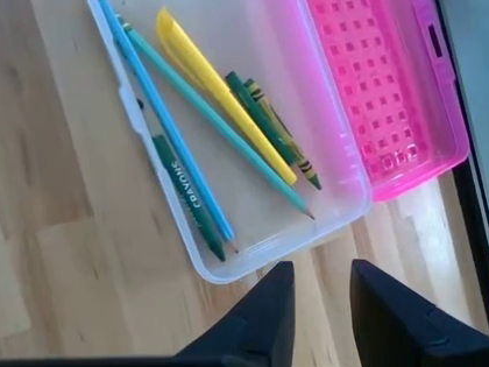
- What's the fingertip-to-target distance if the target is the blue pencil at (214, 117), in centimetres? Number only.
= 17.6
- What's the fingertip-to-target distance if the target is the yellow pen at (210, 79), in centimetres? Number only.
= 18.3
